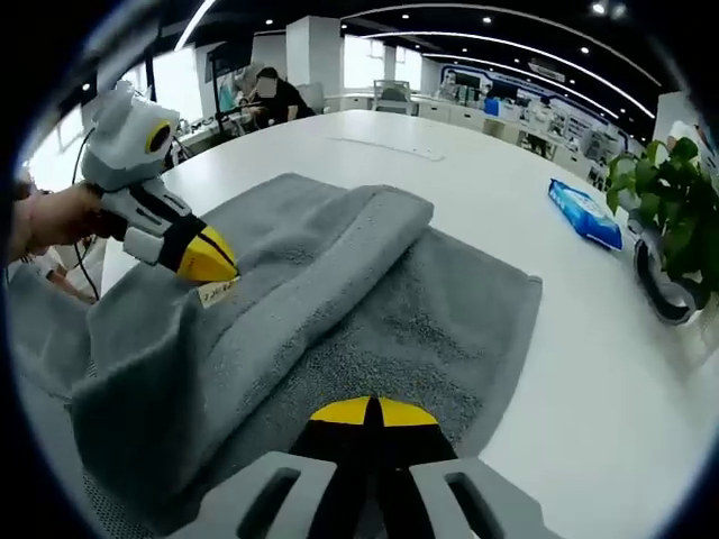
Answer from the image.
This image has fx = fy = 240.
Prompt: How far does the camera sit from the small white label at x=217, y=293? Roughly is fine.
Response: Approximately 15 cm

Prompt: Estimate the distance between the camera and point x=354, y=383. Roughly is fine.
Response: Approximately 12 cm

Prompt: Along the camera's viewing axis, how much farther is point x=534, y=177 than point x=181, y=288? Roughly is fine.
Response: Approximately 23 cm

